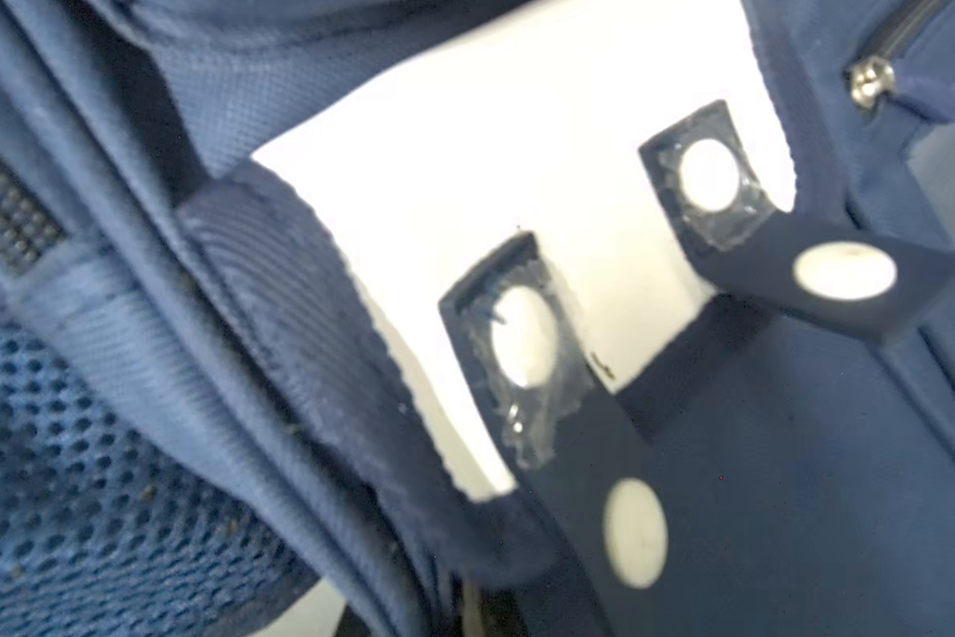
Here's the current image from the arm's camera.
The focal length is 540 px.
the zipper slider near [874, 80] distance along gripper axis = 3.2 in.
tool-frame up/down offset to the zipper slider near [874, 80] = 2.5 in up.
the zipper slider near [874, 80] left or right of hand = Right.
